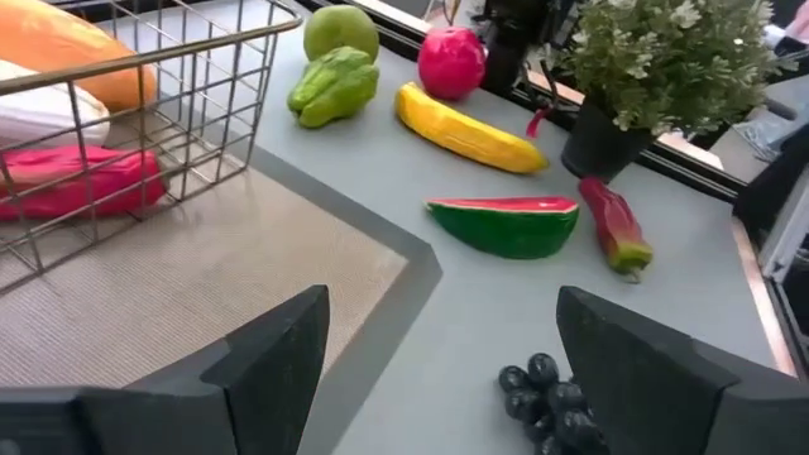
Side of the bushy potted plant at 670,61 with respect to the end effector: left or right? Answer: Right.
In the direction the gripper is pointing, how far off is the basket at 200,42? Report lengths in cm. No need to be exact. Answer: 11 cm.
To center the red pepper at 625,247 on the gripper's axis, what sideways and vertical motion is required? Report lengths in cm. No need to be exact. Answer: Right by 17 cm, down by 7 cm.
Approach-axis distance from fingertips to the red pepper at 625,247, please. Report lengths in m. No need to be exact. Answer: 0.22 m.
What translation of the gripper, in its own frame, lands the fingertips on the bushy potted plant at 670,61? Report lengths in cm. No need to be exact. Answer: Right by 21 cm, up by 7 cm, forward by 28 cm.
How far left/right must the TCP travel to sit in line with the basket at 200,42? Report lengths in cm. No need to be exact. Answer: Left by 11 cm.
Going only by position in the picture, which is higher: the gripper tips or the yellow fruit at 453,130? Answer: The yellow fruit at 453,130.
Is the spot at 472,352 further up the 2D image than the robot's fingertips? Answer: No.
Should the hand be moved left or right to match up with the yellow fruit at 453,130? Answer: Right.
